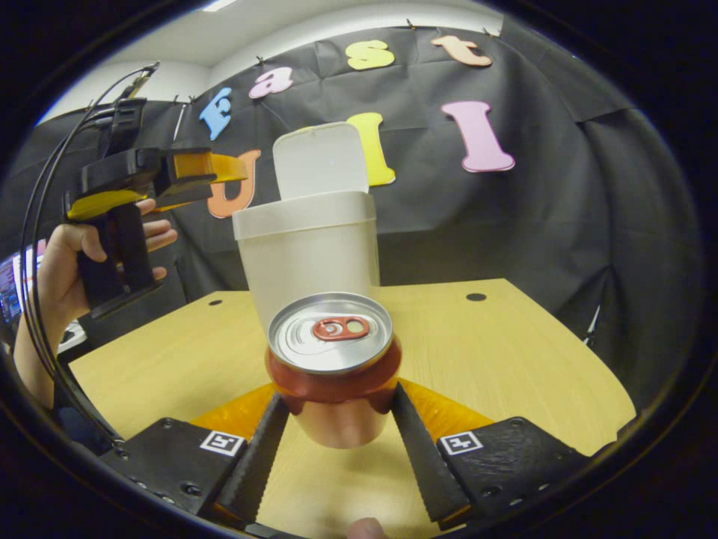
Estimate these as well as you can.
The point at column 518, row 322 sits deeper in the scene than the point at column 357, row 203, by 96 millimeters.
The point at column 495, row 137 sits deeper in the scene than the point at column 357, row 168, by 75 millimeters.
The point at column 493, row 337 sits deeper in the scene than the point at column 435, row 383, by 79 millimeters.
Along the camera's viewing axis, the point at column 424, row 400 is 104 millimeters out.
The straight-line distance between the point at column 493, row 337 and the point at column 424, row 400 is 332 millimeters.
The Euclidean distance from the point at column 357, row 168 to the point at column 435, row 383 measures 452 millimeters.
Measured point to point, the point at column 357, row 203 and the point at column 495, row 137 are 596 millimeters apart.
